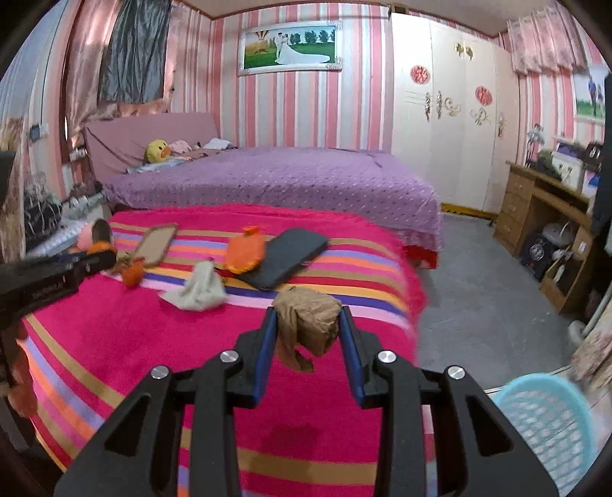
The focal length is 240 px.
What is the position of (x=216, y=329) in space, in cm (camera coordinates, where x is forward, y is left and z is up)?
(23.4, 9.8, -8.6)

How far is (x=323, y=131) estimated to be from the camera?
2620 millimetres

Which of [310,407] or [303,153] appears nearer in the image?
[310,407]

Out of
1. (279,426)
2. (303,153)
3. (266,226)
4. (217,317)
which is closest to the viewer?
(279,426)

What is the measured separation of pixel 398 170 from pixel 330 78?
1928mm

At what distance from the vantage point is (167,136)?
1868 mm

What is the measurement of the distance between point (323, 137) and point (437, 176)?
4.689ft

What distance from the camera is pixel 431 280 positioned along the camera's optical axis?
3.789ft

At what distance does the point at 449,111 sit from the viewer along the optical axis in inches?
67.44

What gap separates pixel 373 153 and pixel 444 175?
791mm

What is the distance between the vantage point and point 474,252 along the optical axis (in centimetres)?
144.6

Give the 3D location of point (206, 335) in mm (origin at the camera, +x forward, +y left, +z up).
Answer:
(227, 107, -91)

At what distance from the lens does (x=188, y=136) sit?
220.6 cm

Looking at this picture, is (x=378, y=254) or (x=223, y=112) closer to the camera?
(x=378, y=254)

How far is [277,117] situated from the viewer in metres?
2.61

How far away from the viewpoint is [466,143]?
71.40 inches

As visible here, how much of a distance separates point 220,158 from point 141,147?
78.8 cm

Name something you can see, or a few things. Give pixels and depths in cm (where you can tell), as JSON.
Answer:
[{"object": "crumpled brown paper ball", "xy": [309, 323], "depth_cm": 10.7}, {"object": "white crumpled tissue", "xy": [197, 289], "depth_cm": 25.9}, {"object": "light blue basket", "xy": [543, 421]}]
